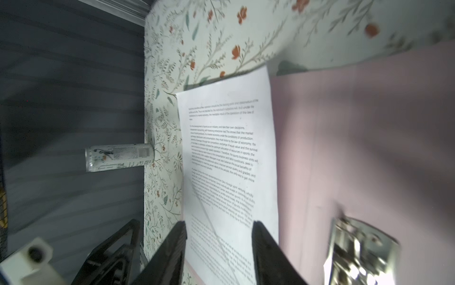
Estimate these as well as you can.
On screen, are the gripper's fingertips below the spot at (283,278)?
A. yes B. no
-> B
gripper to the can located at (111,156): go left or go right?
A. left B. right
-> A
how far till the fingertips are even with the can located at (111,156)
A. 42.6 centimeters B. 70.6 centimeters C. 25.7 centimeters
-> C
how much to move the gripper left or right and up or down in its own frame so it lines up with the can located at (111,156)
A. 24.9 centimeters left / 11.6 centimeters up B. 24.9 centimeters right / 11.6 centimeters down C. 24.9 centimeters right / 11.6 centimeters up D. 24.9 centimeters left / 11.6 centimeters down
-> D
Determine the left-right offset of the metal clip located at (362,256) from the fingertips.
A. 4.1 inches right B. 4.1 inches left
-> A
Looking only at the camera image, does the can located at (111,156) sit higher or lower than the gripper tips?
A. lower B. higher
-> B
